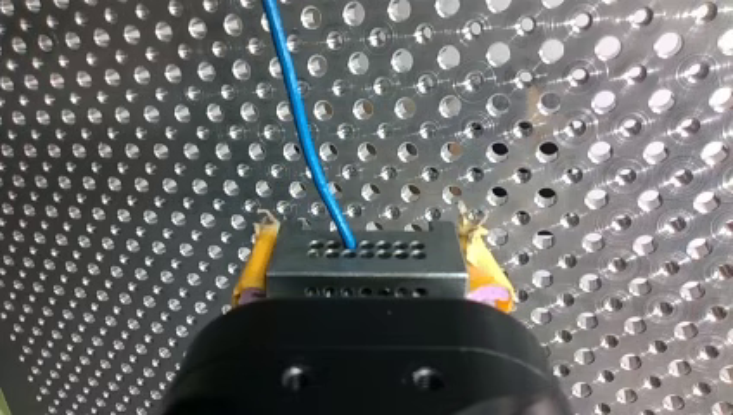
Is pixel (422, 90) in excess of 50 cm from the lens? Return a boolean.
false

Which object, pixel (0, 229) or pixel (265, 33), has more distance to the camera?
pixel (0, 229)

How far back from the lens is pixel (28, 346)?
roughly 40.7 cm

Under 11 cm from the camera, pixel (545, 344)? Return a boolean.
false

